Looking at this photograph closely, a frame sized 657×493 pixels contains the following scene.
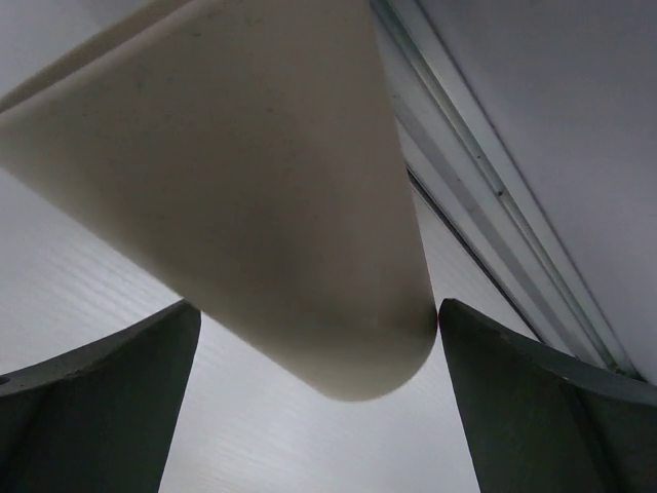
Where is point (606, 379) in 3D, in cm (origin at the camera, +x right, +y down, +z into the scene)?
(5.5, 2.5, 7.8)

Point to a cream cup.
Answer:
(257, 195)

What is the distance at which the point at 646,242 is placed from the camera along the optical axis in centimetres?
20.2

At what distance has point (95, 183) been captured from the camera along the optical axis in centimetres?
7.6

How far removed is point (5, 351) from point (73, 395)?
0.435ft

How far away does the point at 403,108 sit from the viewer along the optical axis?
155 millimetres

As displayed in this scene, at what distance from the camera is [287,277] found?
0.320 feet

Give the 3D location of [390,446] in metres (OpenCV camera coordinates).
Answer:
(0.042, 0.131, 0.268)

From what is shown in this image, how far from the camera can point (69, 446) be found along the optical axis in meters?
0.073

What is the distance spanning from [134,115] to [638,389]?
0.328ft

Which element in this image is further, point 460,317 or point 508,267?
point 508,267

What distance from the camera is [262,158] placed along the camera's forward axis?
0.078 meters

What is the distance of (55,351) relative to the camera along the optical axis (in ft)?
0.574

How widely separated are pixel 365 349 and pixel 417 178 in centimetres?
8.3

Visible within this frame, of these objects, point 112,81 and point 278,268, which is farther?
point 278,268

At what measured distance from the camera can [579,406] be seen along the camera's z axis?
6.9 cm

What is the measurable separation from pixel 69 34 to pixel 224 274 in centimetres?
9.1

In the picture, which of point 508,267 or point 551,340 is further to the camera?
point 551,340
